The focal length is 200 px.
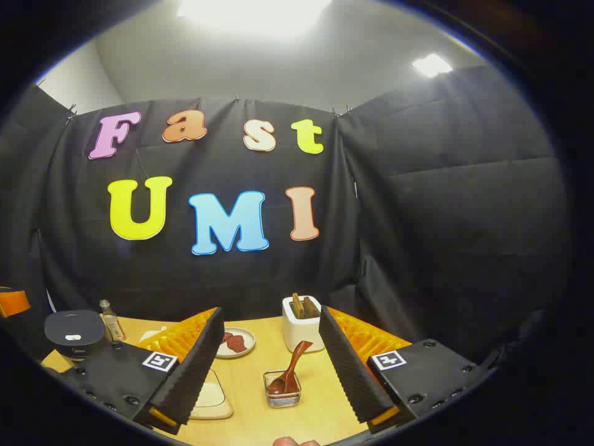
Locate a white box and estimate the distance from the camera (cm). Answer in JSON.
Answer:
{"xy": [301, 332], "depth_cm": 50.2}

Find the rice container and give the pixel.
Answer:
(213, 396)

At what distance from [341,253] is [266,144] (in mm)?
803

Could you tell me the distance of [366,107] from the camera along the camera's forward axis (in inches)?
43.82

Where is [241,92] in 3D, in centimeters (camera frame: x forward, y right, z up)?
(107.5, -35.5, 106.0)

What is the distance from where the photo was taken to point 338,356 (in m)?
0.089

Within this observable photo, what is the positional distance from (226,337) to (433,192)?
1.078 meters

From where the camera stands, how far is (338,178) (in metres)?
1.182

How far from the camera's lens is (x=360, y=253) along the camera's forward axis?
108.8cm

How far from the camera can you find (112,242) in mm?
585

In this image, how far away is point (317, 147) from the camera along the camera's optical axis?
3.865ft

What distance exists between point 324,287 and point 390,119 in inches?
47.20

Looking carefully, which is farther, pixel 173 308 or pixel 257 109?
pixel 257 109

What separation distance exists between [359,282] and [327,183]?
67.5cm

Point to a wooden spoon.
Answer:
(293, 365)

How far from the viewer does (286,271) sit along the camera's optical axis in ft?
3.182

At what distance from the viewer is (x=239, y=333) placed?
611 millimetres

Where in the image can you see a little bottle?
[107, 318]

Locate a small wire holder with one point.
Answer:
(283, 399)

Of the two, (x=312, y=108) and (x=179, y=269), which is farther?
(x=312, y=108)

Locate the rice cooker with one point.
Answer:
[73, 332]

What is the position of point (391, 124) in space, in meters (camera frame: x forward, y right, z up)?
(0.933, 0.581, 0.648)

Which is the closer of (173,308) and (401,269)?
(173,308)
